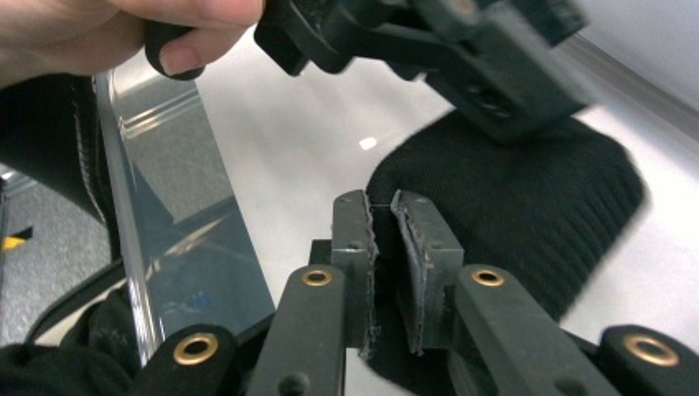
**Checking: how far is the spot at pixel (500, 228) from my camera right now, in millimetres?**
89 millimeters

**Let me check the distance from the spot at pixel (439, 56) to the spot at pixel (500, 228). Give it in millimetres.**
45 millimeters

**How far away from the viewer does the spot at pixel (38, 286) sit, in millimetres?**
940 millimeters

**How much more distant than the spot at pixel (437, 190) is the spot at pixel (152, 263), in millimetres?**
61 millimeters

**is the camera less than 40 millimeters away from the spot at pixel (439, 56)
True or false?**
false

**Which is at a greater distance from the camera, the spot at pixel (656, 51) or the spot at pixel (360, 213)?**
the spot at pixel (656, 51)

**Estimate how far the spot at pixel (152, 263) lies from the spot at pixel (360, 213) in the physical scene. Give it in millimetres.**
115 millimeters

